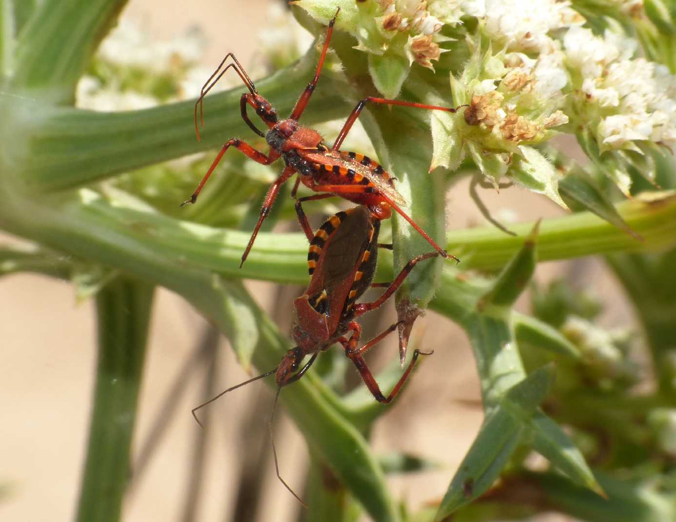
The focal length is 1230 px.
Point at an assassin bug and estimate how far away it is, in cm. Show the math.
Position in the image: (336, 304)
Edge pixels: (278, 478), (371, 212)
Size in pixels = sqrt((371 - 278)**2 + (478 - 212)**2) = 282 px
True size ~ 2.2 cm
Depth = focal length * true size / size in pixels = 1230 * 2.2 / 282 = 9.6 cm
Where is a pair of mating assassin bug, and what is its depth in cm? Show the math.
Position in the image: (335, 238)
Edge pixels: (301, 502), (339, 9)
Size in pixels = sqrt((339 - 301)**2 + (502 - 9)**2) = 494 px
True size ~ 3.8 cm
Depth = focal length * true size / size in pixels = 1230 * 3.8 / 494 = 9.5 cm
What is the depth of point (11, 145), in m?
0.098
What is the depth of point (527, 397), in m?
0.090
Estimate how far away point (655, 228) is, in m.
0.101
